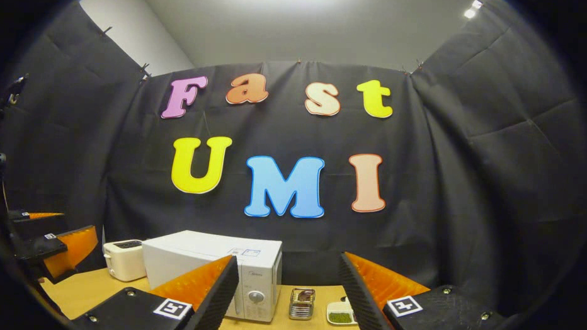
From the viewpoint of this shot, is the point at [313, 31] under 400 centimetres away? yes
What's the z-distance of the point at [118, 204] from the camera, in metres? approx. 0.805 metres
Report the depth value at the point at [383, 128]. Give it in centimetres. approx. 94.0 centimetres
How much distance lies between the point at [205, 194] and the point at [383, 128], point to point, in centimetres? approx. 93.9 centimetres
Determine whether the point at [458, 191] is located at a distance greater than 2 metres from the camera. no
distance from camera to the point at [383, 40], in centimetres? approx. 169.7 centimetres
